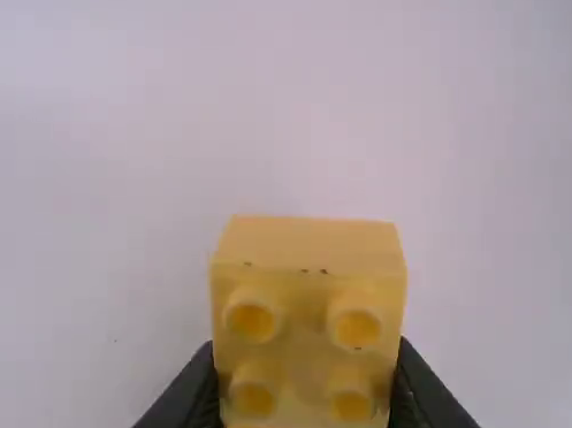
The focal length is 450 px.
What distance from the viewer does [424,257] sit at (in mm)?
209

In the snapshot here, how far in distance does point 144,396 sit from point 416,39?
0.21 m

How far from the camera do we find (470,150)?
21.2 centimetres

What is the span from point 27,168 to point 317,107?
0.14 metres

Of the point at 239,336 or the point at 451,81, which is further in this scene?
the point at 451,81

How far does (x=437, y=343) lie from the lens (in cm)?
20.6

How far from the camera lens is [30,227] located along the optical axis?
0.684 ft

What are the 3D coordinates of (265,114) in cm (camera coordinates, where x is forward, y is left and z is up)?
(21.2, 1.0, 4.7)

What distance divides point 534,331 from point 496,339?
0.02m

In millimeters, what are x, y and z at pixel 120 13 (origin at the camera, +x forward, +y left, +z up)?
(215, 80, 97)

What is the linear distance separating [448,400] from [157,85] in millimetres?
191

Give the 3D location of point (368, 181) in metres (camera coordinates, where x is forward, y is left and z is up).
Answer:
(0.211, -0.039, 0.016)

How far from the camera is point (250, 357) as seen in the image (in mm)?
79

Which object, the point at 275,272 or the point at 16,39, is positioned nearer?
the point at 275,272

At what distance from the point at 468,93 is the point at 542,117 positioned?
38 millimetres

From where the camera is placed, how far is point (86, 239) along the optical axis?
0.683 ft

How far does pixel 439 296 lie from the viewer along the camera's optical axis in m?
0.21

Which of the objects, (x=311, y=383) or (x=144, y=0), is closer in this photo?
(x=311, y=383)

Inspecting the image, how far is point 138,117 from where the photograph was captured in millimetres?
212

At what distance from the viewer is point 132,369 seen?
0.672 ft

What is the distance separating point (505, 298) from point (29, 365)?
8.63 inches
